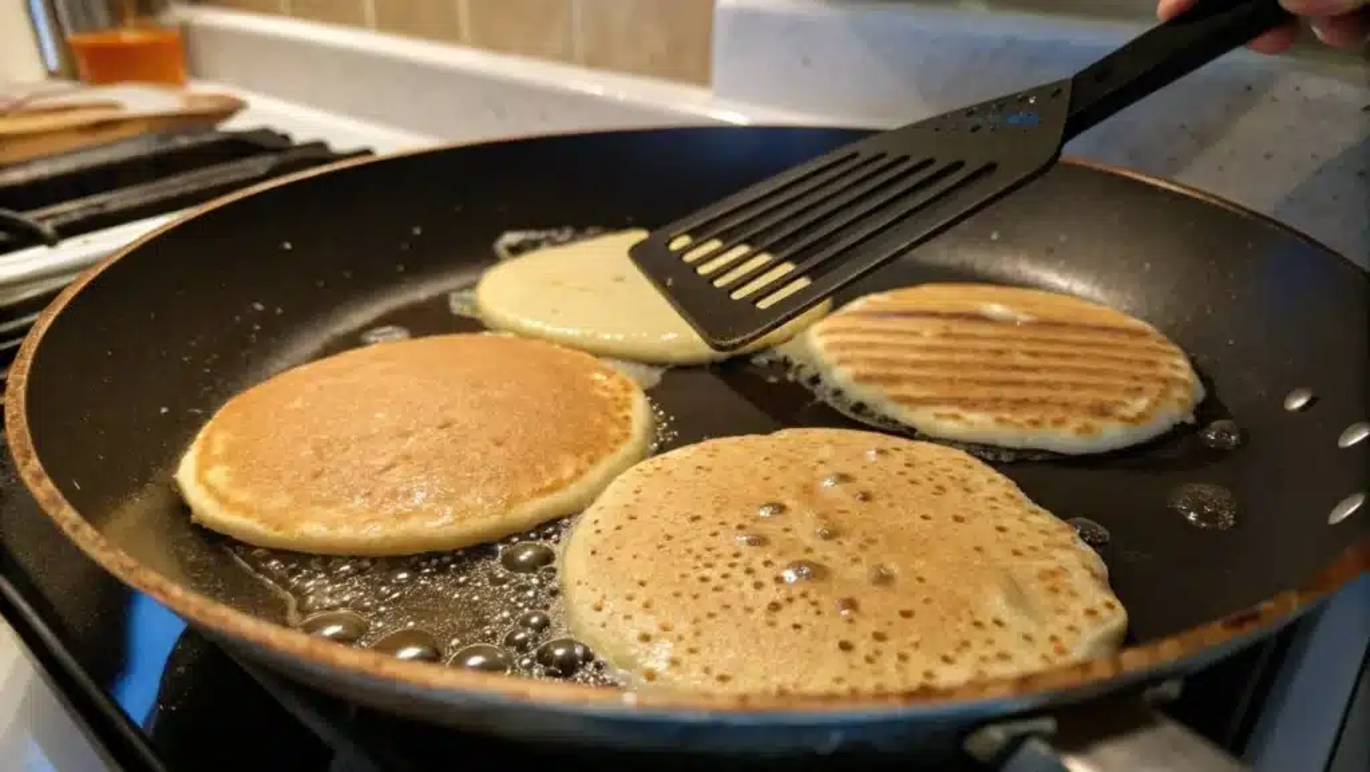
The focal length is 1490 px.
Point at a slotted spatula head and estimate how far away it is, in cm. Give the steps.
Pixel: (846, 213)
Opposite edges: (669, 295), (1068, 102)
Apparent span = √((1068 − 669)² + (295 − 102)²) = 443 px
True span ≈ 10.9 cm
Distance from the camera = focal length × true span / apparent span = 1490 × 10.9 / 443 = 36.7 cm
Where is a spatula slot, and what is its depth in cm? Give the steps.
Pixel: (818, 212)
Opposite edges: (717, 282), (930, 159)
Apparent span = √((930 − 717)² + (282 − 159)²) = 246 px
True span ≈ 6.1 cm
Distance from the camera = focal length × true span / apparent span = 1490 × 6.1 / 246 = 36.9 cm
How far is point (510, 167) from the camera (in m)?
0.459
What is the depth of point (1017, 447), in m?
0.353
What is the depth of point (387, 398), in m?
0.360
